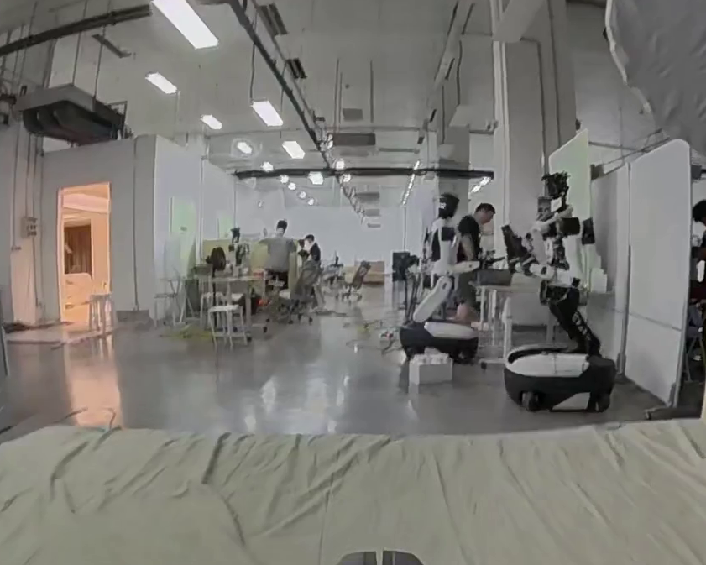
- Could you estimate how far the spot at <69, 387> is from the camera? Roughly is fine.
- 3.4 m.
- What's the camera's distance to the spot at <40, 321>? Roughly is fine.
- 6.6 m.
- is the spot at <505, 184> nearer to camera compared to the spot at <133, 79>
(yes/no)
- Yes.
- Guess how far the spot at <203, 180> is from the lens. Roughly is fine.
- 7.7 m.
